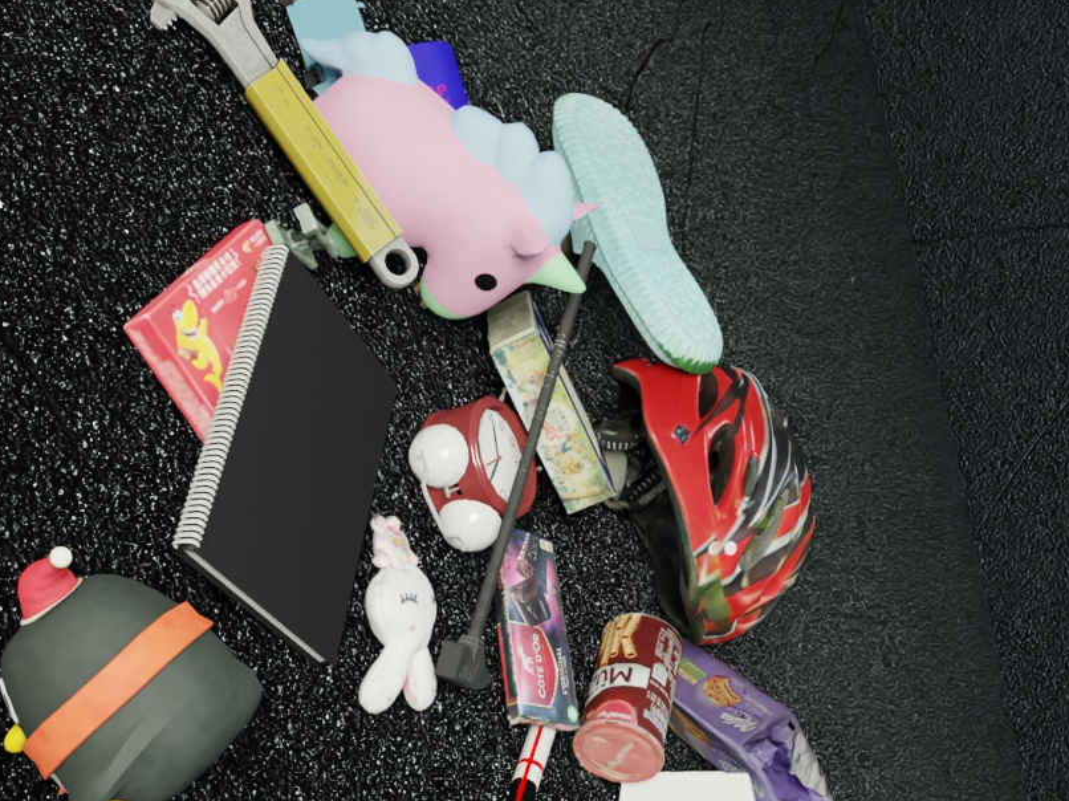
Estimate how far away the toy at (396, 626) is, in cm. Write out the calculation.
Edge pixels: (394, 516), (380, 713)
Physical span ≈ 12.5 cm
Span in pixels = √((394 − 380)² + (713 − 516)²) = 197 px
Focal length ≈ 1220 px
Distance from the camera = focal length × physical span ÷ span in pixels = 1220 × 12.5 ÷ 197 = 77.4 cm
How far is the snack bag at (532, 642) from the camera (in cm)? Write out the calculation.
Edge pixels: (515, 530), (545, 726)
Physical span ≈ 14.9 cm
Span in pixels = √((545 − 515)² + (726 − 530)²) = 198 px
Distance from the camera = focal length × physical span ÷ span in pixels = 1220 × 14.9 ÷ 198 = 91.8 cm
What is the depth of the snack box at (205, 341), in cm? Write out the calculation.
Edge pixels: (262, 222), (191, 428)
Physical span ≈ 12.8 cm
Span in pixels = √((262 − 191)² + (428 − 222)²) = 218 px
Distance from the camera = focal length × physical span ÷ span in pixels = 1220 × 12.8 ÷ 218 = 71.6 cm
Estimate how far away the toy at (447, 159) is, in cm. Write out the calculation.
Edge pixels: (358, 32), (504, 299)
Physical span ≈ 20.2 cm
Span in pixels = √((504 − 358)² + (299 − 32)²) = 304 px
Distance from the camera = focal length × physical span ÷ span in pixels = 1220 × 20.2 ÷ 304 = 81.1 cm
